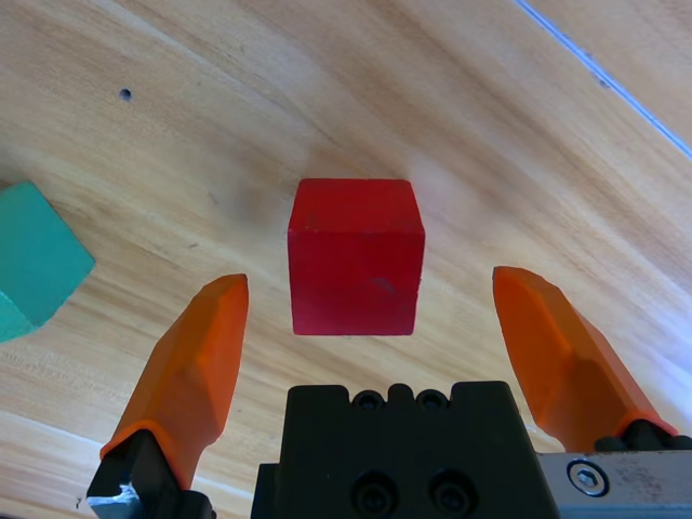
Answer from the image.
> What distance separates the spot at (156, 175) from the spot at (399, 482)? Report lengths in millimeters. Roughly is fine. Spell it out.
one hundred thirty-six millimetres
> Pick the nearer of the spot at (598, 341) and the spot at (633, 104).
the spot at (598, 341)
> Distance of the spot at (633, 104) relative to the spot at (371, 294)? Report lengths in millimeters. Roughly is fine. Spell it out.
one hundred ten millimetres
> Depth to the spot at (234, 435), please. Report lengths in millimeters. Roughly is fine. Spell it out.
two hundred thirty-six millimetres
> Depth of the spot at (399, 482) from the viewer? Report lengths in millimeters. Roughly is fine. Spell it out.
sixty-three millimetres
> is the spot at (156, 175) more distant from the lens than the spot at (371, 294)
yes
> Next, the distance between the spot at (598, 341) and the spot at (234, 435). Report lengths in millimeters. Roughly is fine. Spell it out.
one hundred ninety-nine millimetres
